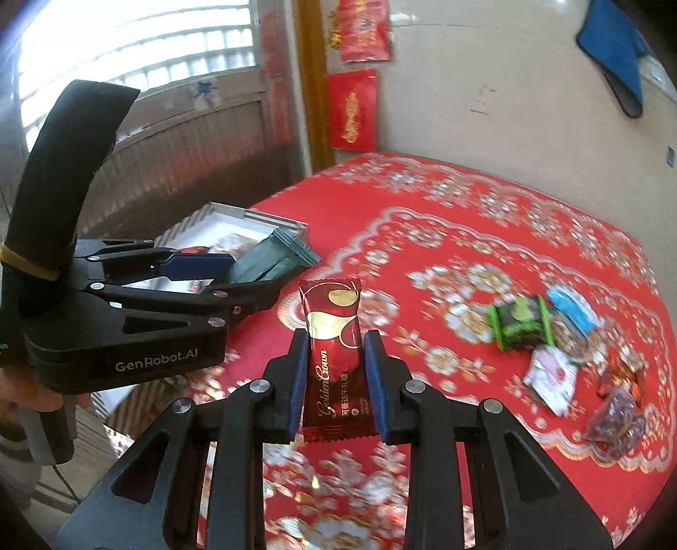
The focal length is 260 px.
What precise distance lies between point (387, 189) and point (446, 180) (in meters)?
0.15

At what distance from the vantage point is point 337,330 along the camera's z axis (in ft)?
0.39

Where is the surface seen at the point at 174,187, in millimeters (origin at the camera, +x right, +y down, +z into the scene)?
(-382, -212, 510)

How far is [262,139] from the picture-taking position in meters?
0.65

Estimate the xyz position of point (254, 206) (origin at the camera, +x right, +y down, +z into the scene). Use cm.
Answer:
(-15.3, -13.3, 46.7)

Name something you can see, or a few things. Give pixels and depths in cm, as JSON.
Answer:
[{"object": "candy bar", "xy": [334, 360], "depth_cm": 10.9}]

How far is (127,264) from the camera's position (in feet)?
0.40

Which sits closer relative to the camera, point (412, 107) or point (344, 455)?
point (344, 455)

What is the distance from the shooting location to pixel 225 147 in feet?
1.88

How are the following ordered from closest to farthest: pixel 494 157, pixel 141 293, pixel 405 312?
pixel 141 293 → pixel 405 312 → pixel 494 157

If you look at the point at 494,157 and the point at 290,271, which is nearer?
the point at 290,271

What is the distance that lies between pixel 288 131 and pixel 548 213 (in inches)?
29.03

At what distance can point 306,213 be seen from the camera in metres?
0.43

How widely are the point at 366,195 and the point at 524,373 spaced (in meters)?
0.39

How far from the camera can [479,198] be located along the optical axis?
44.2 centimetres

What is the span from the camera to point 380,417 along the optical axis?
0.07 meters

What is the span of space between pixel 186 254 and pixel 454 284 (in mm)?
268

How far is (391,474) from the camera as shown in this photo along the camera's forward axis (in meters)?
0.14
